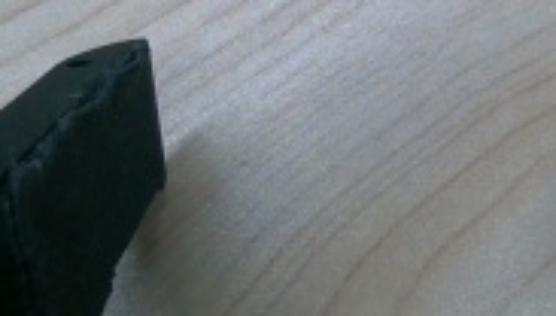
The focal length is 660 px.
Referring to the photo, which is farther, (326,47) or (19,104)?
(326,47)

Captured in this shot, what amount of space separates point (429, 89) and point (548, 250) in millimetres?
32

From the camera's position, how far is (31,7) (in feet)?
0.40

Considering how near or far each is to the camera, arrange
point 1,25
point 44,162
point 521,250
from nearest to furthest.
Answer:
point 44,162, point 521,250, point 1,25

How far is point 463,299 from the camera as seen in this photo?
9.7 cm

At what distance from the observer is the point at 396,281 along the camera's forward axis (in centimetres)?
9.9

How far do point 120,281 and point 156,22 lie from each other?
0.04 m

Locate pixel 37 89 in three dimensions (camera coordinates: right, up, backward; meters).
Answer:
(-0.028, 0.008, -0.082)

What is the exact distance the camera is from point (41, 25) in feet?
0.39

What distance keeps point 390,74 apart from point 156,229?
45mm

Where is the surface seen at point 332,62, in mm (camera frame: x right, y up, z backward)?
(9, 16, -111)

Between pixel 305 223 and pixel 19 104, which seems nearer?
pixel 19 104

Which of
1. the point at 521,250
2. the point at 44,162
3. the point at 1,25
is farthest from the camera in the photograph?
the point at 1,25

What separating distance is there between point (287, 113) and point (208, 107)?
0.51 inches

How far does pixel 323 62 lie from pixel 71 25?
0.04 metres

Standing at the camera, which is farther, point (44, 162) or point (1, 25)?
point (1, 25)

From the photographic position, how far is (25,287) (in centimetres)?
6.9

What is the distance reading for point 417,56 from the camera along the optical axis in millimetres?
110

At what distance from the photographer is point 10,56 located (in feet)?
0.39

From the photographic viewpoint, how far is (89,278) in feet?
0.26

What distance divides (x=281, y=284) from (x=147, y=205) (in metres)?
0.02

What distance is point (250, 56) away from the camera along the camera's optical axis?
11.3 cm

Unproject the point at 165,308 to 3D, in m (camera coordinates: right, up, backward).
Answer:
(-0.016, -0.022, -0.102)
